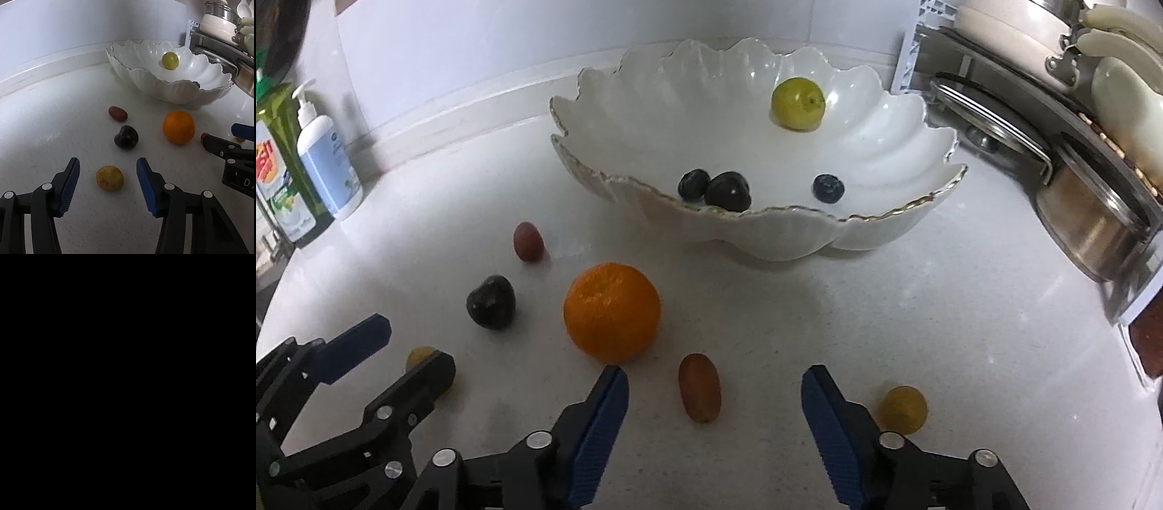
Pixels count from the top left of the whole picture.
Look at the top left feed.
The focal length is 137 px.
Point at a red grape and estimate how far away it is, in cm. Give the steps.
Location: (118, 114)
Opposite edges: (108, 109), (127, 119)
Size in pixels = sqrt((127 - 108)**2 + (119 - 109)**2) = 21 px
True size ~ 3.1 cm
Depth = focal length * true size / size in pixels = 137 * 3.1 / 21 = 20.2 cm
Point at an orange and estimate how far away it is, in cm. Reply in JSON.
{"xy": [179, 127], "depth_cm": 14.7}
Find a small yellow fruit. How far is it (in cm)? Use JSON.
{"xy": [109, 178], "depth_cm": 11.8}
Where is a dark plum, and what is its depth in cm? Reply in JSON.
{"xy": [126, 139], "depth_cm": 15.2}
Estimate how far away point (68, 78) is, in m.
0.319
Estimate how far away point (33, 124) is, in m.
0.206
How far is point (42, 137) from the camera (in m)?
0.184
